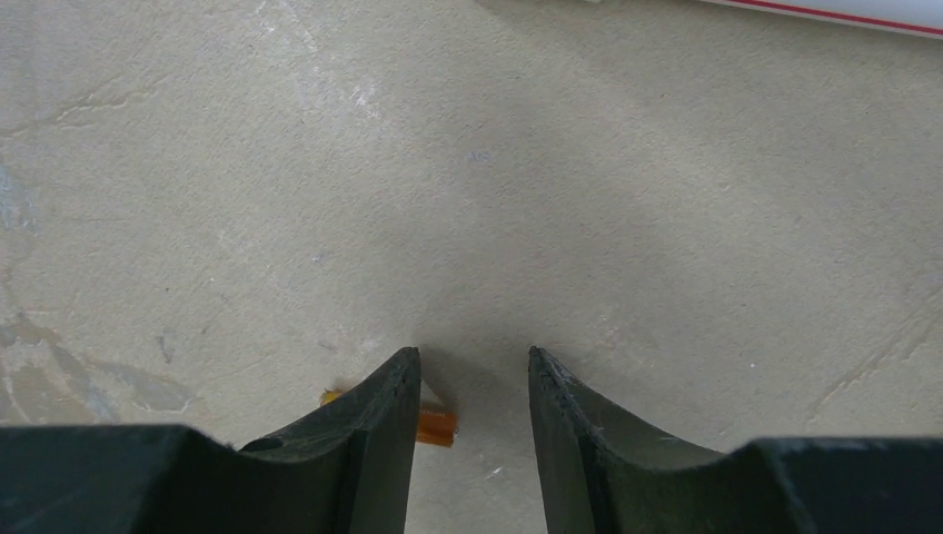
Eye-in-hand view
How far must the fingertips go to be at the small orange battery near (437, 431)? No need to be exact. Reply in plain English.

The distance from the fingertips to the small orange battery near (437, 431) is 3cm.

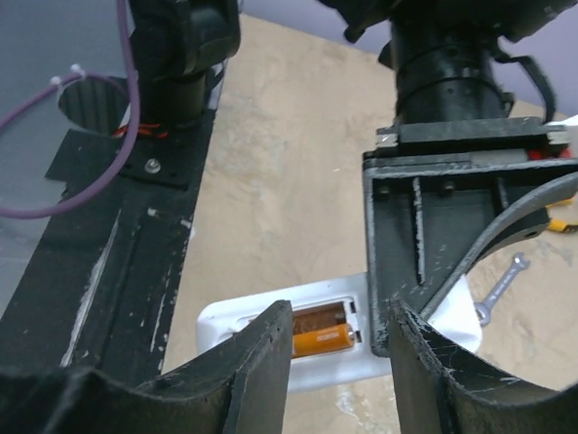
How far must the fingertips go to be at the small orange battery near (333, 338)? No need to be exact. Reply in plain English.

The distance from the fingertips to the small orange battery near (333, 338) is 4cm.

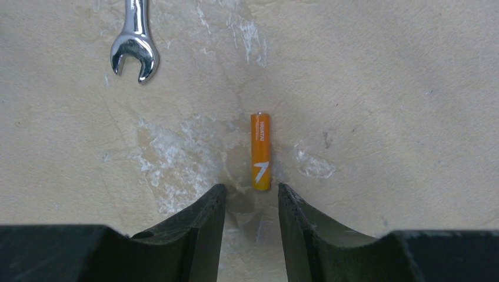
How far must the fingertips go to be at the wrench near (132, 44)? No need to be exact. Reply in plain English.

The distance from the fingertips to the wrench near (132, 44) is 10cm.

